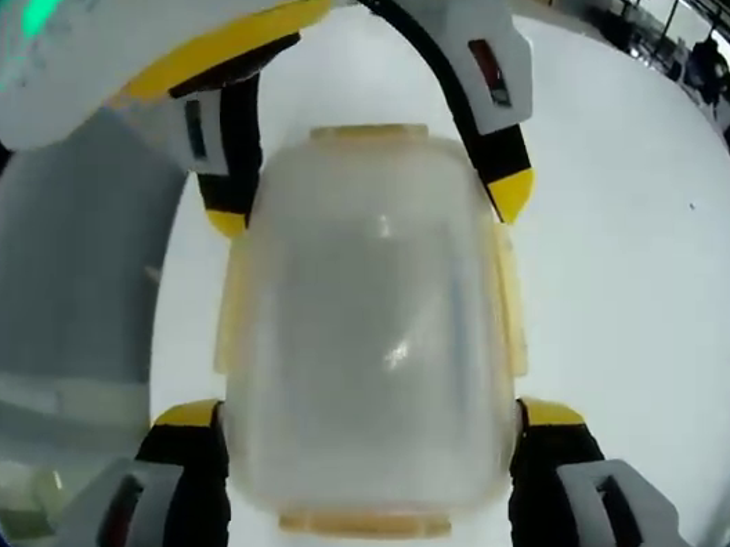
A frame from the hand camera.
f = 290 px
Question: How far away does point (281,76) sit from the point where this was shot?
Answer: The range from the camera to point (281,76) is 28.6 cm.

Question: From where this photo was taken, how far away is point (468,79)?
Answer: Looking through the camera, point (468,79) is about 7.0 cm away.

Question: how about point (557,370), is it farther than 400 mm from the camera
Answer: No.

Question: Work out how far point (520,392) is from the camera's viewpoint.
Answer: Point (520,392) lies at roughly 15.2 cm from the camera.

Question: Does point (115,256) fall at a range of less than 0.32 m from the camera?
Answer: Yes.

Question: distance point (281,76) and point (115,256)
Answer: The estimated distance from point (115,256) to point (281,76) is 27.3 cm.

